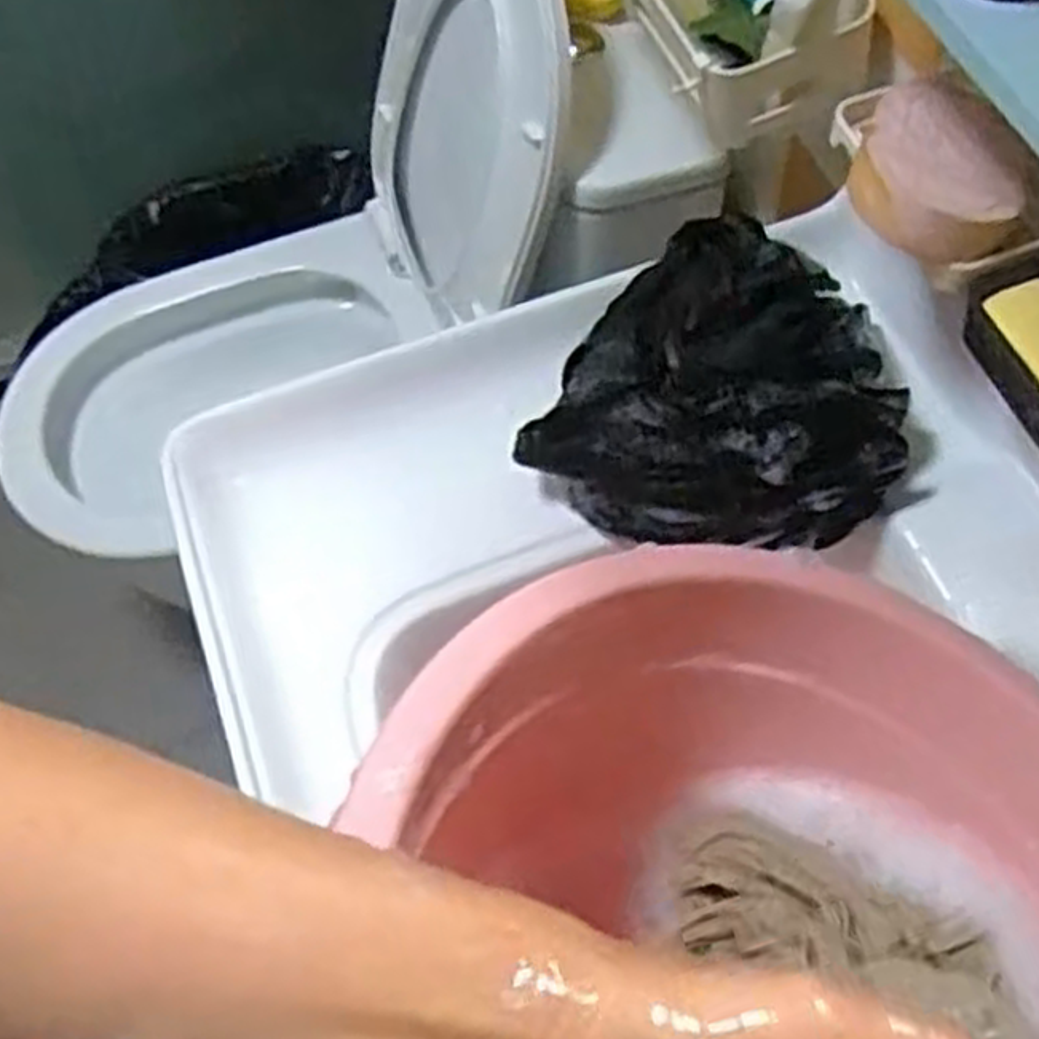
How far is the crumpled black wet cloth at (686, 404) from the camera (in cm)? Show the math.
Edge pixels: (825, 269), (603, 537)
True span: about 19.5 cm
Span in the image = sqrt((825 - 603)^2 + (537 - 269)^2) = 348 px
Focal length: about 1160 px
Distance from the camera = focal length * true span / span in the image = 1160 * 19.5 / 348 = 65.0 cm
